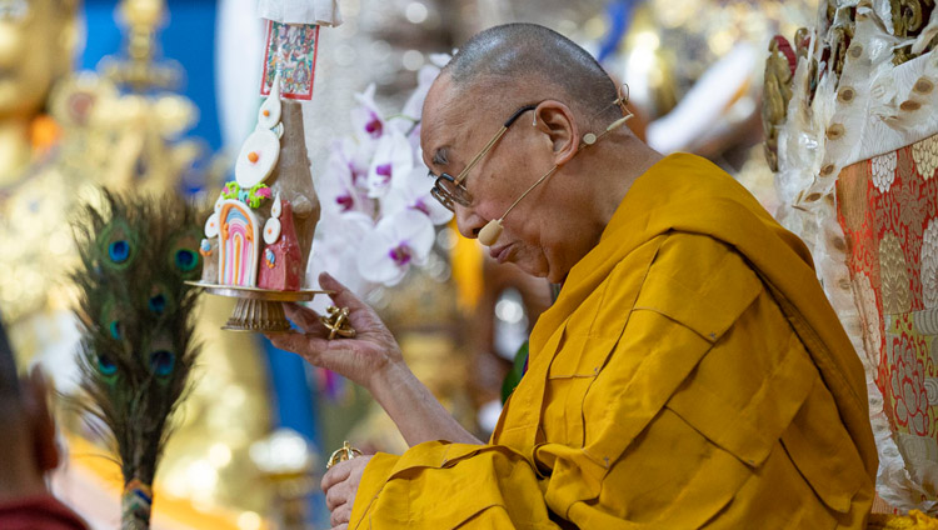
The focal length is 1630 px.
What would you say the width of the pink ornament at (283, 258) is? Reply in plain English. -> About 0.04m, judging by the image.
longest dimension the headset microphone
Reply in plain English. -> I'd guess 0.19m.
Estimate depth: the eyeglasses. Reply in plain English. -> 1.53m from the camera.
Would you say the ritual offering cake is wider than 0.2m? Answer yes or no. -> no
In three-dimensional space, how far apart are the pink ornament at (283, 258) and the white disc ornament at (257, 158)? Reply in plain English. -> roughly 0.11m
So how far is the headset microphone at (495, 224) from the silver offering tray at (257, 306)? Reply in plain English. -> Estimated: 0.25m.
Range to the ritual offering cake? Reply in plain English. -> It's about 1.58m away.
